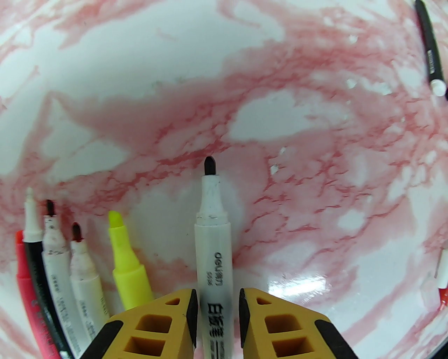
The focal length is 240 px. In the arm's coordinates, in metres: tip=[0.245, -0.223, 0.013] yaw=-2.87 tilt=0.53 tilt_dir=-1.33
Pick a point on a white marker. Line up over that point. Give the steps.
White marker: at (214, 245)
Going straight down, the gripper lands at: (205, 289)
Offset right in the image ≈ 0.004 m
Offset up in the image ≈ 0.021 m
Image right, in the arm's axes = (cos(yaw), sin(yaw)) = (cos(-2.87), sin(-2.87)) = (-0.963, -0.268)
Image up, in the arm's axes = (-sin(yaw), cos(yaw)) = (0.268, -0.963)
Move = offset right × image right + offset up × image up = 0.004 × (-0.963, -0.268) + 0.021 × (0.268, -0.963) = (0.002, -0.021) m
Target = tip + move = (0.245, -0.223) + (0.002, -0.021) = (0.247, -0.244) m
Distance to move = √(0.002² + (-0.021)²) = 0.021 m
Lined up before the move (within 0.02 m)? 0.021 ≥ 0.02, so no
